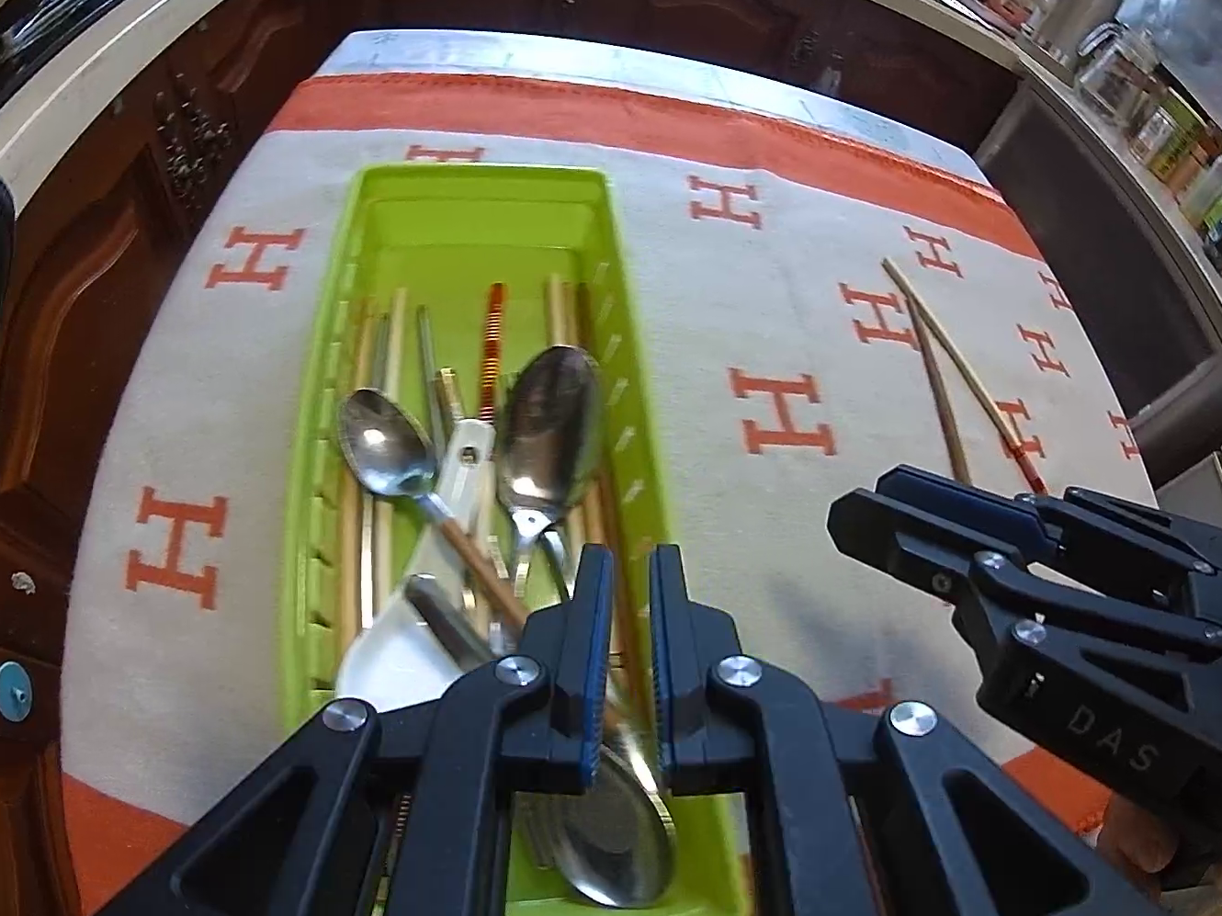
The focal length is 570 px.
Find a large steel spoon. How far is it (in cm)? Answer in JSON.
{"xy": [551, 419], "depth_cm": 19.6}
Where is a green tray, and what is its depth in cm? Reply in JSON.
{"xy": [477, 177], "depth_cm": 23.7}
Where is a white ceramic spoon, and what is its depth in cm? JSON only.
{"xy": [395, 648], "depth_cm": 15.0}
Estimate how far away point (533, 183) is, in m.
0.24
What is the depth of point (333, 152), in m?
0.28
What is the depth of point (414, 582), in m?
0.14
